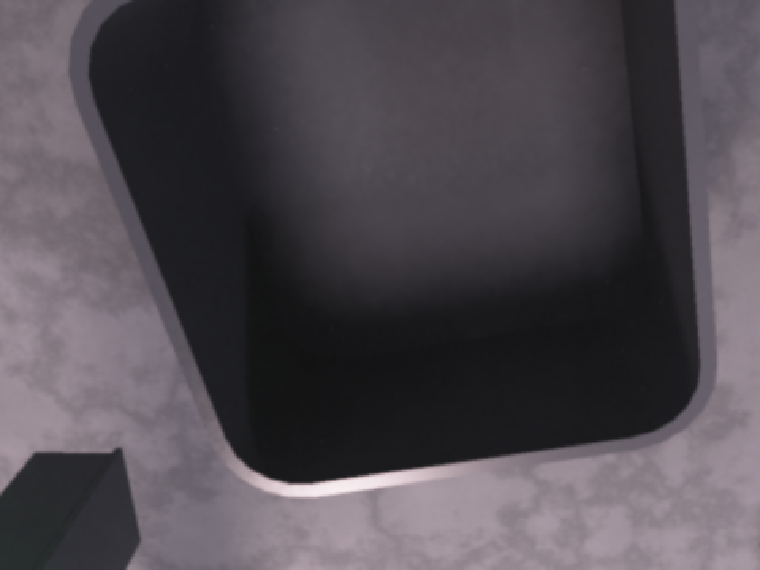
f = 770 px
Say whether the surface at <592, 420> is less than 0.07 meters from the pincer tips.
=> nope
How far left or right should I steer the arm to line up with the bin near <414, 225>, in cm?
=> The lateral offset of the bin near <414, 225> from the gripper fingertips is 1.7 centimeters to the left.
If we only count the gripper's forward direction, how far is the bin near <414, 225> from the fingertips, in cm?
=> In the pointing direction, the distance still to close between the jaws and the bin near <414, 225> is 19.0 centimeters.
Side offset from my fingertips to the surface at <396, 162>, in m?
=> Relative to the jaws, the side-to-side position of the surface at <396, 162> is 0.023 meters to the left.
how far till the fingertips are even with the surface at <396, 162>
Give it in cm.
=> The approach depth from the fingertips to the surface at <396, 162> is about 18.9 centimeters.
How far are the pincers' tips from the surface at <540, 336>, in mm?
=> Right now, the surface at <540, 336> is 197 millimeters from the gripper tips.
